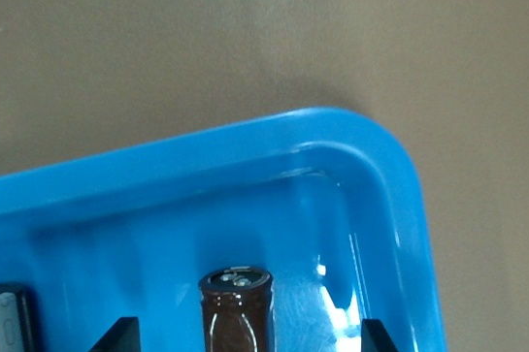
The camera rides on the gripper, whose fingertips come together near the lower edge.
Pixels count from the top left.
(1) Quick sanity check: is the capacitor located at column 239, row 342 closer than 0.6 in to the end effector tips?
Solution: No
